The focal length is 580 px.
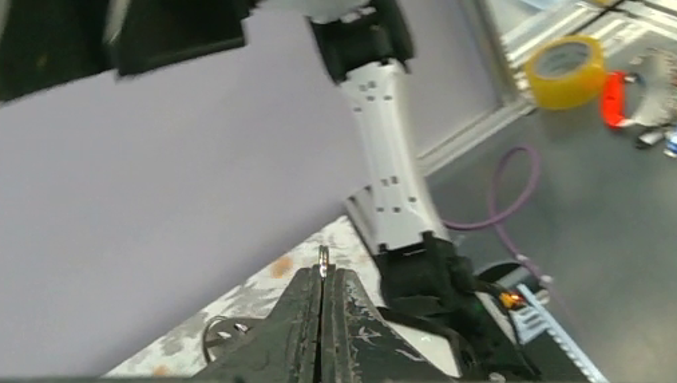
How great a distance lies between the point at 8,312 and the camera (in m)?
0.818

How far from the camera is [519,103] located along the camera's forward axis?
85.1cm

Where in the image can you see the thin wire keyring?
(324, 261)

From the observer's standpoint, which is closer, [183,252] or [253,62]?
[253,62]

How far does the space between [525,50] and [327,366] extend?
3.093 ft

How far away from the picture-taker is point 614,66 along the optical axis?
81.1 centimetres

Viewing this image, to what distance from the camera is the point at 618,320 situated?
1.826 feet

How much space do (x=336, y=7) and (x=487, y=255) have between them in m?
0.344

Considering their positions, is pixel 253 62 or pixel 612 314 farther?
pixel 253 62

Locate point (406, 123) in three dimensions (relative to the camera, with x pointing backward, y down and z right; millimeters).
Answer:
(-577, -67, 67)

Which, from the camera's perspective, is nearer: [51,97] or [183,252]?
[51,97]

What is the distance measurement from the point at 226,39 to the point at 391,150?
34.5 centimetres

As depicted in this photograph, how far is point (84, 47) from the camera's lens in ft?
0.778

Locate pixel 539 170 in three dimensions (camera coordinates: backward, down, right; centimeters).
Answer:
(-74.7, -2.6, 26.1)

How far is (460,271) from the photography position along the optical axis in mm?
540

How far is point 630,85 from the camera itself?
2.495ft

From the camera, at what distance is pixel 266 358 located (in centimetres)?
8.4

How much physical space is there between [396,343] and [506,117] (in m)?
0.804
